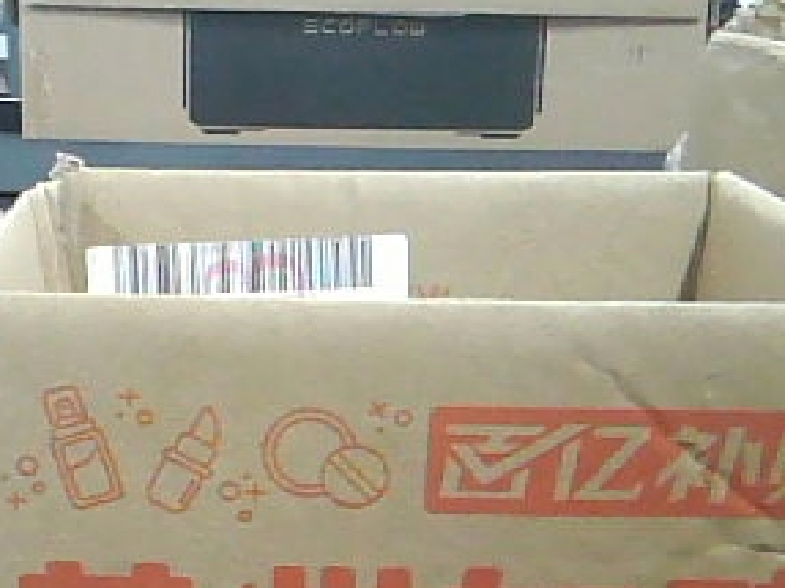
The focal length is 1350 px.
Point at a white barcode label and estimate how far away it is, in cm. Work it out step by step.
Position in the image: (299, 263)
Endpoints: (86, 266), (406, 266)
Size in the image = 406 - 86 = 320 px
True size ≈ 9.6 cm
Distance = focal length × true size / size in the image = 1350 × 9.6 / 320 = 40.5 cm
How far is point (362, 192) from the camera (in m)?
0.40
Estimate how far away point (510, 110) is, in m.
0.92
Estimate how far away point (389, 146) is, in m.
0.93
